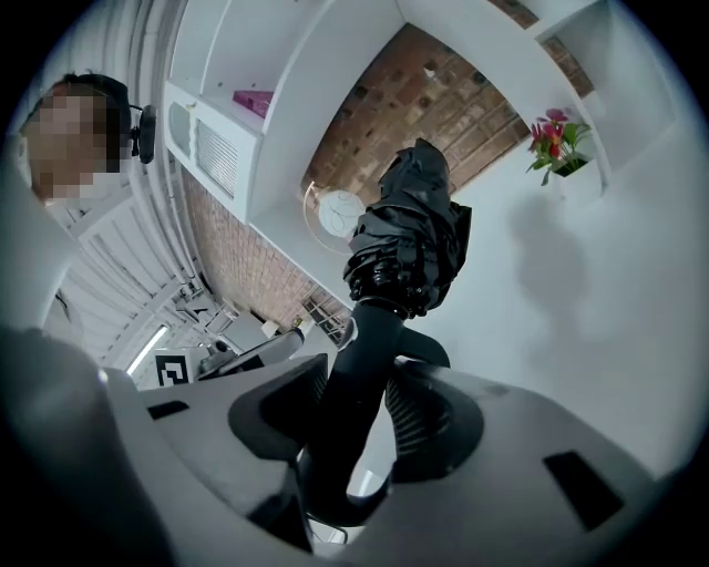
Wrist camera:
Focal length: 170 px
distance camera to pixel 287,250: 52.9 cm
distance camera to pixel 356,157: 52.2 cm
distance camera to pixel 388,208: 10.7 cm
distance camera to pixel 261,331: 231.1 cm
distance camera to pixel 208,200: 102.7 cm
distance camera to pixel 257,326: 232.4 cm
